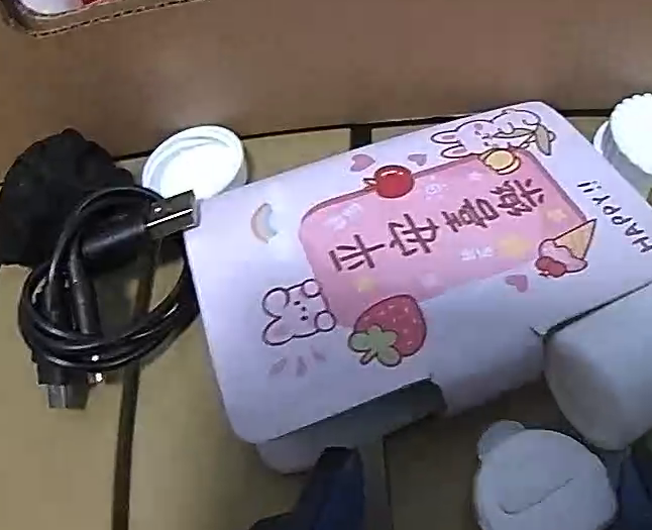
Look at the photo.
- depth at the white cap at (541, 507): 11.1 cm
- point-to-point distance pixel (308, 504)–the white cap at (541, 507): 4.8 cm
- distance pixel (457, 110) to pixel (233, 404): 10.9 cm
- pixel (457, 110) depth from viewpoint: 17.8 cm
- pixel (291, 153) depth: 18.1 cm
